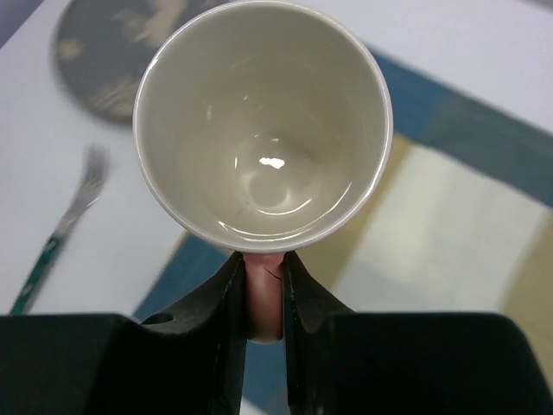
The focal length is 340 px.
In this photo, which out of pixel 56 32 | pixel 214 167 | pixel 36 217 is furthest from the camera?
pixel 56 32

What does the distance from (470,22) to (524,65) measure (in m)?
0.076

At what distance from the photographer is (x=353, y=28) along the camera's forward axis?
1.290 ft

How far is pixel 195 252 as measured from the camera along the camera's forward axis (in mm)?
334

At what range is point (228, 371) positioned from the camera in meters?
0.079

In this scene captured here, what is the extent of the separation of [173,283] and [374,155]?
271mm

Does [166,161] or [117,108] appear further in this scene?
[117,108]

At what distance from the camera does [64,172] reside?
366 millimetres

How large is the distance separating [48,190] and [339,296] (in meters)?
0.321

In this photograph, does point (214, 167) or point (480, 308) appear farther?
point (480, 308)

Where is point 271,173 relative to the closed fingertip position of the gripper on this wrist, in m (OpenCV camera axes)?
(0.002, -0.035, 0.001)

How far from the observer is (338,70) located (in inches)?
4.46

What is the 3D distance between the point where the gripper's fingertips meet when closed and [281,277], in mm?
27

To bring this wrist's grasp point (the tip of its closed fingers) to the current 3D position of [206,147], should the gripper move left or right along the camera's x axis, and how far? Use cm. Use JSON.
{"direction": "left", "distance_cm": 2.2}

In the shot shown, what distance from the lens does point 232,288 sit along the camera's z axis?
0.099m

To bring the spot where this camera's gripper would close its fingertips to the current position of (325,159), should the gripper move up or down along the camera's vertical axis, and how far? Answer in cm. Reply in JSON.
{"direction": "up", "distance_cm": 4.0}

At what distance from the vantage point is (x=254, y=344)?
12.16 inches

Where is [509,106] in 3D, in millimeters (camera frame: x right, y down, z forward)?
(244, -109, 356)

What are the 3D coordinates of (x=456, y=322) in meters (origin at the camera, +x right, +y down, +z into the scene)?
(0.018, 0.011, 0.034)

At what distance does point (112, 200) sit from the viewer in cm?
35.4

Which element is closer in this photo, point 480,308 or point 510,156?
point 480,308

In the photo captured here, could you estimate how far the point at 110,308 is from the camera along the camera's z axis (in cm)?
32.6

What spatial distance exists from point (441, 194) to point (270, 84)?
0.264 metres

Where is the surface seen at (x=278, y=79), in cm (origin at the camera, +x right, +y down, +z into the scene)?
(0.0, -4.8, 12.6)

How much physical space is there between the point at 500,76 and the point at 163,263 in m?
0.406

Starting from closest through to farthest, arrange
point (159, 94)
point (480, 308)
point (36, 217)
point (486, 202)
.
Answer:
point (159, 94) → point (480, 308) → point (486, 202) → point (36, 217)

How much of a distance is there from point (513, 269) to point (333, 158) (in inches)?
10.65
